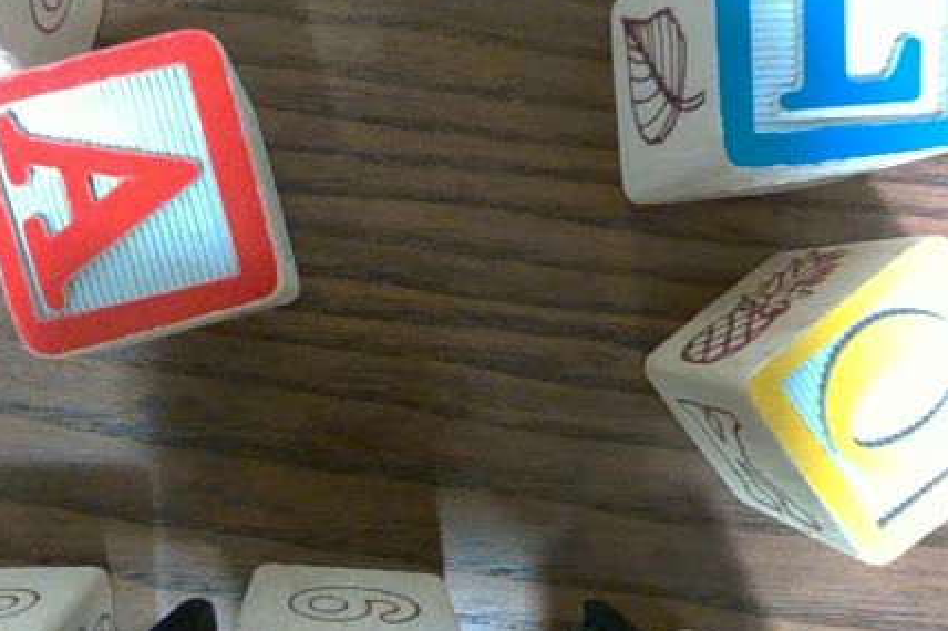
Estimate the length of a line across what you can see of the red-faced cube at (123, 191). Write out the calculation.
Real size: about 2.9 cm
Edge pixels: (87, 57), (161, 333)
Size in pixels = sqrt((161 - 87)^2 + (333 - 57)^2) = 286 px
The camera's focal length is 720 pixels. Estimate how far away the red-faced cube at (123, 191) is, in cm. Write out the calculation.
Depth = focal length * real size / size in pixels = 720 * 2.9 / 286 = 7.3 cm
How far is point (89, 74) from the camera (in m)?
0.074
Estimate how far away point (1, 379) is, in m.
0.106
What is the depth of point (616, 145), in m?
0.108
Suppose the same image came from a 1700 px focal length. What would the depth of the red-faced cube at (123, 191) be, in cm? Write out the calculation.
Depth = focal length * real size / size in pixels = 1700 * 2.9 / 286 = 17.2 cm
